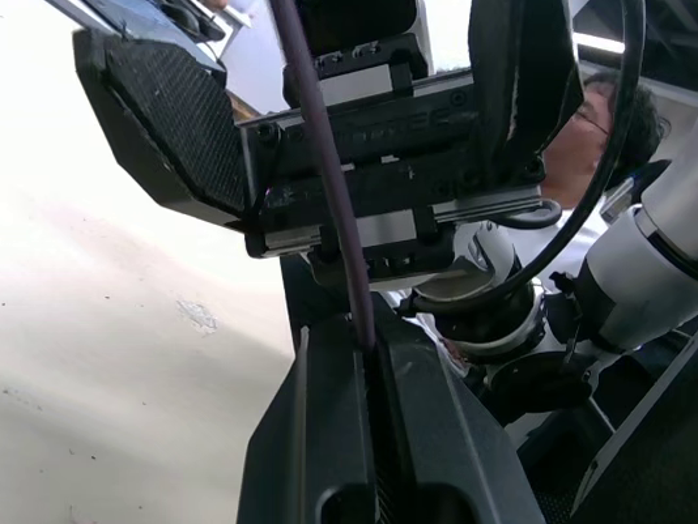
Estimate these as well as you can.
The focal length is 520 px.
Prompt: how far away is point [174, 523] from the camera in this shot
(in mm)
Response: About 175 millimetres.

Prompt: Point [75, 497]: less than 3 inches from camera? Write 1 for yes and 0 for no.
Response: 0

